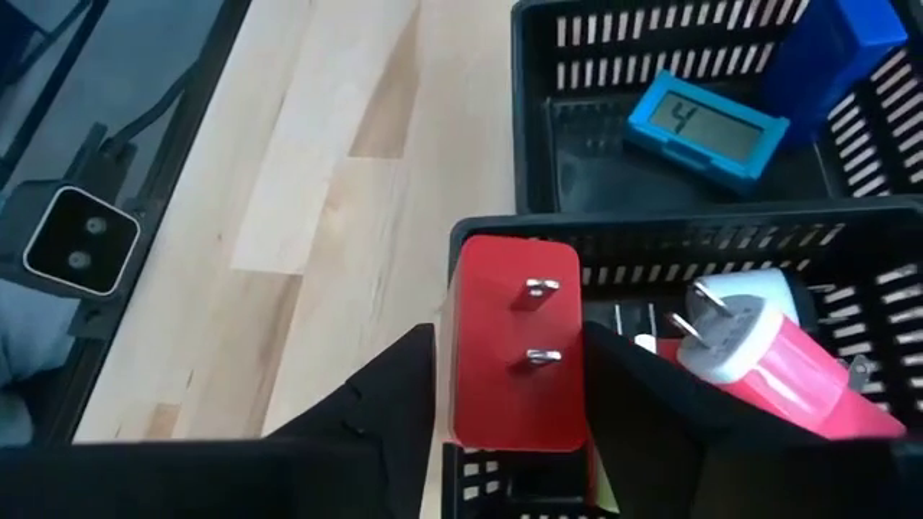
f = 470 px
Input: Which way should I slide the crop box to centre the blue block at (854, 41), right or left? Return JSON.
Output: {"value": "right"}
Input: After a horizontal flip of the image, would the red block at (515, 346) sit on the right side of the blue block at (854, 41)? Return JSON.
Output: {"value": "yes"}
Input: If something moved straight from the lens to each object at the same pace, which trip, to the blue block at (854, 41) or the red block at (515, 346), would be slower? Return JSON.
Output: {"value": "the blue block"}
